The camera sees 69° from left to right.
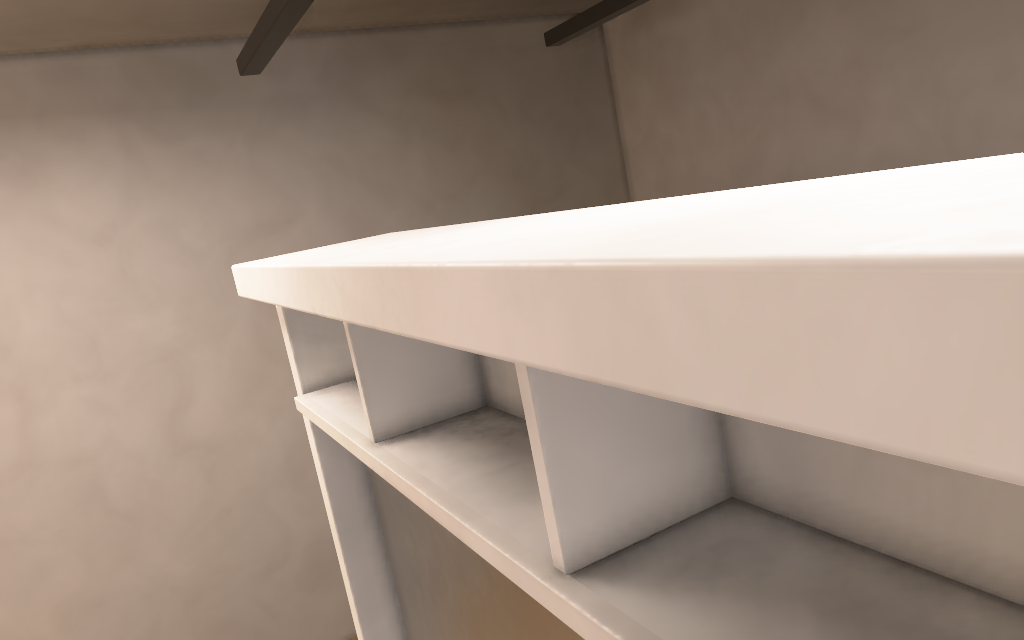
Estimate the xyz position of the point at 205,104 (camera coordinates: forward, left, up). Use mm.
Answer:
(3691, 1526, 1073)

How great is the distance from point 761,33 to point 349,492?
10.399ft

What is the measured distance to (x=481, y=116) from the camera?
439.5cm

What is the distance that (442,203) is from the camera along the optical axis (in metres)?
4.314

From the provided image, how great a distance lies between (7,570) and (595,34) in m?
4.334

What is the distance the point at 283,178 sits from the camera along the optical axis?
3.888 metres

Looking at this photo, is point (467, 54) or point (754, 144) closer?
point (754, 144)

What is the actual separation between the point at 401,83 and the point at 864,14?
2.345 meters

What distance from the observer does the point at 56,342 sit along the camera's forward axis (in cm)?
345.7

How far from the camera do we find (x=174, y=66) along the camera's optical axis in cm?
361.5

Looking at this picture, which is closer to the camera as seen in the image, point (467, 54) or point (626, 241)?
point (626, 241)

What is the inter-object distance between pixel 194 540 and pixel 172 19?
251.1 centimetres

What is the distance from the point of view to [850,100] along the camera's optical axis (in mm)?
3368

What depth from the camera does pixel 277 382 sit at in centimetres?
393.9

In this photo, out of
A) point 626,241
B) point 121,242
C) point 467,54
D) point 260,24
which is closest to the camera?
point 626,241

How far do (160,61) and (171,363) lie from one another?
1471mm

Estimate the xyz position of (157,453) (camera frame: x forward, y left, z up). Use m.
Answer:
(3.688, 1.764, -0.664)

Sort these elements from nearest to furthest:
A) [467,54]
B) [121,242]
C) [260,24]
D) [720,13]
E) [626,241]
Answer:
[626,241] < [260,24] < [121,242] < [720,13] < [467,54]

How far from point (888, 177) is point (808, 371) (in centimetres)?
33.2

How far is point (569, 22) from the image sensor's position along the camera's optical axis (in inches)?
156.44

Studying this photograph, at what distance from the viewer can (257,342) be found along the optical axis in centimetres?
387.9

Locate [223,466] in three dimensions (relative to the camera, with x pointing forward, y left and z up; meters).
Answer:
(3.838, 1.494, -0.759)

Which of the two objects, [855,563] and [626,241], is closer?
[626,241]
